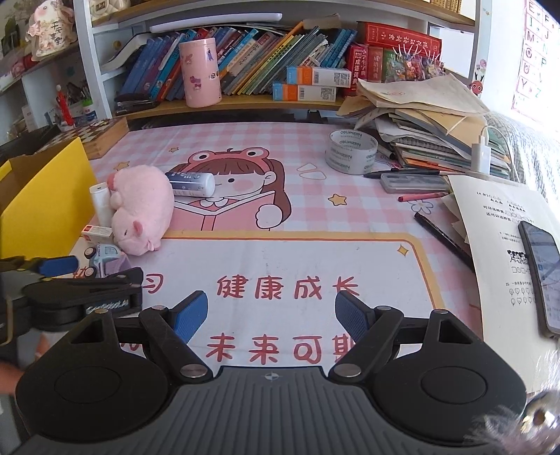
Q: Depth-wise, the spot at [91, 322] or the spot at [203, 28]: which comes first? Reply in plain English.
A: Of the two, the spot at [91, 322] and the spot at [203, 28], the one nearest the camera is the spot at [91, 322].
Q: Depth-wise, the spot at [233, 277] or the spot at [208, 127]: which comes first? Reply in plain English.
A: Of the two, the spot at [233, 277] and the spot at [208, 127], the one nearest the camera is the spot at [233, 277].
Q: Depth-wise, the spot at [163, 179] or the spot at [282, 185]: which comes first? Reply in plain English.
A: Of the two, the spot at [163, 179] and the spot at [282, 185], the one nearest the camera is the spot at [163, 179].
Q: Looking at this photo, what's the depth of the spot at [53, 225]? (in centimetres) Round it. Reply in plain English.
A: Looking through the camera, the spot at [53, 225] is about 25 cm away.
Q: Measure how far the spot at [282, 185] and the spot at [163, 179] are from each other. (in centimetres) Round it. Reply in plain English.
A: The direct distance between the spot at [282, 185] and the spot at [163, 179] works out to 16 cm.
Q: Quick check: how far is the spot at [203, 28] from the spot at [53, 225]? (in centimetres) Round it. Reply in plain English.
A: Measured point to point, the spot at [203, 28] and the spot at [53, 225] are 54 cm apart.
